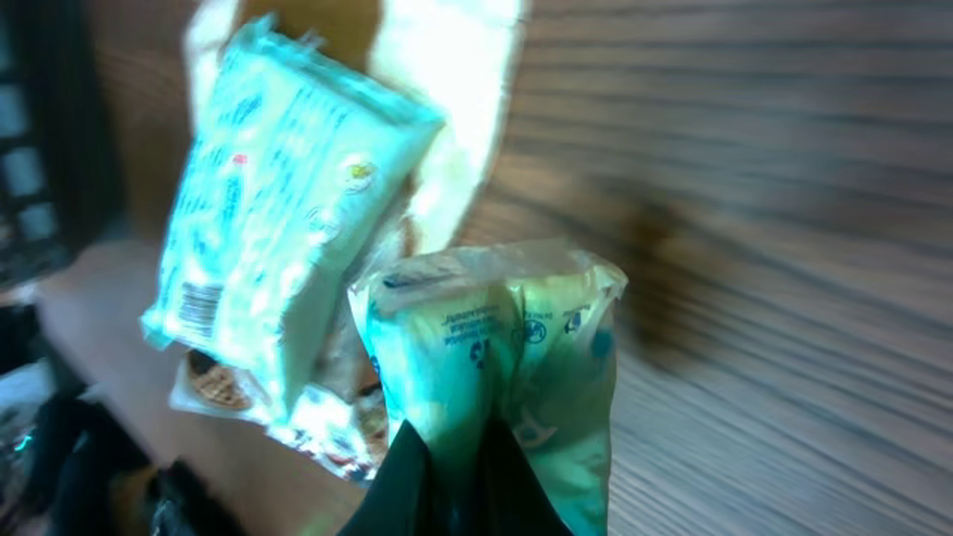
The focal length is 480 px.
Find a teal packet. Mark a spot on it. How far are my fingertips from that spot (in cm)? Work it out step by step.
Where the fingertips would meet: at (471, 443), depth ≈ 9.5 cm
Teal packet: at (313, 140), depth ≈ 14.2 cm
Ahead = object depth − fingertip depth = 14.2 − 9.5 = 4.7 cm
Right of the fingertips ≈ -4.7 cm
Down from the fingertips ≈ -7.2 cm
Distance = √(ahead² + right² + down²) = √(4.7² + (-4.7)² + (-7.2)²) = 9.8 cm
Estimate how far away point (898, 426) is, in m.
0.107
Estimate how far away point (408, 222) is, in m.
0.158
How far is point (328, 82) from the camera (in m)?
0.145
